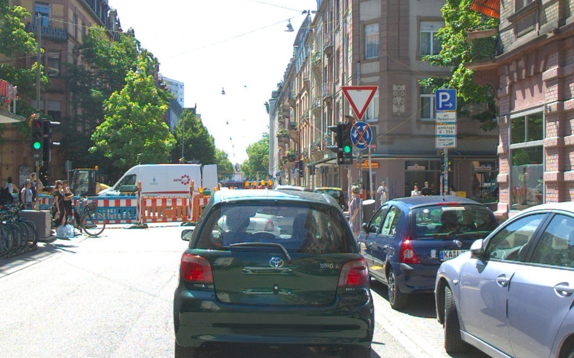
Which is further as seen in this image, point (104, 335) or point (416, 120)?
point (416, 120)

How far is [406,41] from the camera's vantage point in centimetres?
4066

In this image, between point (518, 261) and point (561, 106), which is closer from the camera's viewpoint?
point (518, 261)

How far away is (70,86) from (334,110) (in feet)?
66.1

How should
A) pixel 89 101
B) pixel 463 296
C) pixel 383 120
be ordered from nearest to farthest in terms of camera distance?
pixel 463 296 < pixel 383 120 < pixel 89 101

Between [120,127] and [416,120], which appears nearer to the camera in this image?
[416,120]

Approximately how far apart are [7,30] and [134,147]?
11641 mm

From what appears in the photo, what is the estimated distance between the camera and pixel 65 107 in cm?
5145

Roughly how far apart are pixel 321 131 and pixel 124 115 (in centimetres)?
1748

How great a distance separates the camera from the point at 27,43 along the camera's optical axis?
44.6 meters

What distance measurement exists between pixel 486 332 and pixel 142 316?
407 cm

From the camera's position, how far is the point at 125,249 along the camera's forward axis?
17234mm

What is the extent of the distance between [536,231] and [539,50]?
11300mm

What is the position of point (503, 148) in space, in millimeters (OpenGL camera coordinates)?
(5463, 740, -17833)

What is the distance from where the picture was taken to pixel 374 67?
4120 centimetres

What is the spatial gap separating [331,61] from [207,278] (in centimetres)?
4816

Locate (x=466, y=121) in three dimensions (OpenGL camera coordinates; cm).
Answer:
(1037, 317, -4069)

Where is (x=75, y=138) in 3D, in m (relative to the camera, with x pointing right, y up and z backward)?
(-16.88, 3.09, -54.54)

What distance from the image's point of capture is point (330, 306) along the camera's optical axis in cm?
529

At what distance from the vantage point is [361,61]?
137 feet

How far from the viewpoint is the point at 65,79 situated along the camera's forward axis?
5051 centimetres

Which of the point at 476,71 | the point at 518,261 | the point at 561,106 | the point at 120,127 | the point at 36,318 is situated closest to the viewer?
the point at 518,261

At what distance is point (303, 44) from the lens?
70.9 meters
